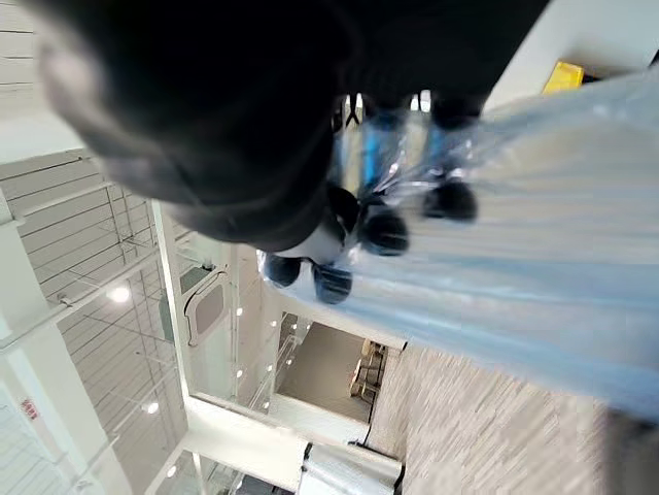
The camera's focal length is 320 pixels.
<question>How far is the surface at (526, 336) from where the picture was taken? Tell me briefly.</question>
<answer>Roughly 11.5cm.</answer>
<question>Let me check the distance from the surface at (352, 260) to the surface at (442, 91). Tell me briefly.</question>
<answer>Close to 6.3cm.</answer>
<question>Give me the range from the camera to the surface at (387, 162). Answer in a sentence.</question>
<answer>The depth is 10.9cm.</answer>
<question>Say the depth of the surface at (352, 260). Answer in a sentence.</question>
<answer>That's 11.5cm.</answer>
<question>I want to know how far the surface at (355, 134) is from the camera. Tell me briefly.</question>
<answer>Estimated at 10.8cm.</answer>
